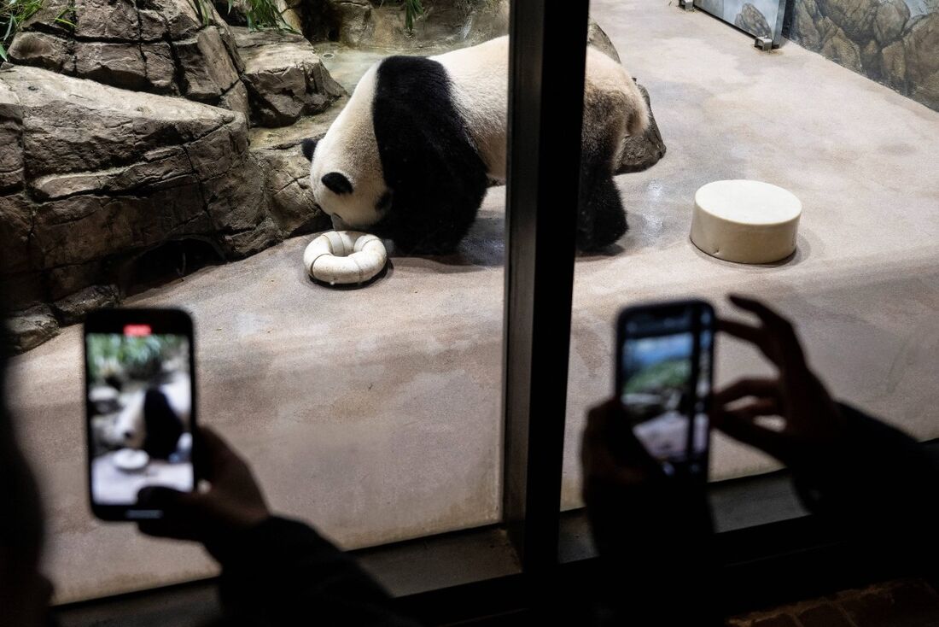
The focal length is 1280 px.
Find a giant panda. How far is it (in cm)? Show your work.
Pixel: (457, 147)
Opposite edges: (311, 164), (646, 124)
Span in pixels = √((646 − 311)² + (164 − 124)²) = 337 px
True span ≈ 132.1 cm
Depth = focal length × true span / span in pixels = 1280 × 132.1 / 337 = 501.7 cm
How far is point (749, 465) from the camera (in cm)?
437.7
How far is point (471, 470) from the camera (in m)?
4.295
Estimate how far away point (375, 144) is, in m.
5.116
